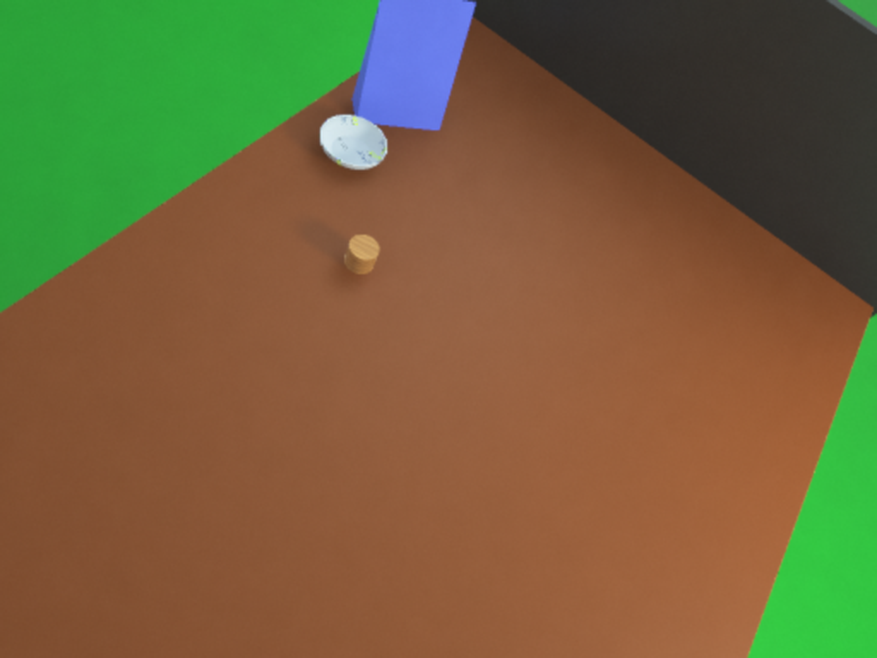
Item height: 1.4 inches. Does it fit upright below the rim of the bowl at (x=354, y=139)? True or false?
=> False
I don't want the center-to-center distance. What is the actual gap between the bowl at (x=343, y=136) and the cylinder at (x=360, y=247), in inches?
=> 5.0 inches
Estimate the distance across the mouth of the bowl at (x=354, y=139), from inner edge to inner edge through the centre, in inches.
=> 3.7 inches
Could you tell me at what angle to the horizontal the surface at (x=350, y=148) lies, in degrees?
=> 0°
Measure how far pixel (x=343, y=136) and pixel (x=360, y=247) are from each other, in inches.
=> 8.9 inches
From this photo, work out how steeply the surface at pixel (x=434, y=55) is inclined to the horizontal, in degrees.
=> 76°
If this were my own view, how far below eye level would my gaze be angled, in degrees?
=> 53°
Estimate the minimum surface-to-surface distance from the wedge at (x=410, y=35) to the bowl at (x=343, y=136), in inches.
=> 0.8 inches
